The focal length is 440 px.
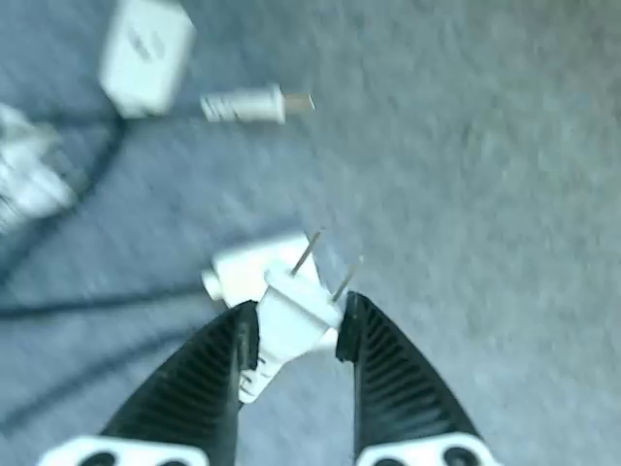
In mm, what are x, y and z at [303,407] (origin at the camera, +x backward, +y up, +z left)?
(-249, -99, 10)

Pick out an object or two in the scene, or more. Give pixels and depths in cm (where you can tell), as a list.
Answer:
- white two-prong plug [296, 291]
- blurred white block [243, 267]: 22.0 cm

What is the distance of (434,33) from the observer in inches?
9.05

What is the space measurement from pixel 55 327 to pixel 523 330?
10.27 inches

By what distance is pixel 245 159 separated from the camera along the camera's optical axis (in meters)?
0.226

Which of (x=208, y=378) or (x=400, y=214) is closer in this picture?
(x=208, y=378)

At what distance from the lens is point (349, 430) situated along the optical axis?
0.255m

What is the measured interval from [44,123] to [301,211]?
5.15 inches

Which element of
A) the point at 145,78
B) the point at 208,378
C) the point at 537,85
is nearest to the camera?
the point at 208,378

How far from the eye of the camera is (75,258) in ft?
0.723

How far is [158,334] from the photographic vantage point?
0.233 metres

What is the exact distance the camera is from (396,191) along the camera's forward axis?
24.0cm

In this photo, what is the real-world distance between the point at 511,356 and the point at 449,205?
10.3cm

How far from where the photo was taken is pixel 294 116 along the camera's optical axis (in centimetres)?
22.6

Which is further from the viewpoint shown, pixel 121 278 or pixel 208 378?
pixel 121 278

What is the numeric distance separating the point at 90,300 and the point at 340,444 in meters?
0.159

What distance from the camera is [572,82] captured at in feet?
0.806

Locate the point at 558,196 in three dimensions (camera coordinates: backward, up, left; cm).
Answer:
(-25.5, 2.1, -13.8)
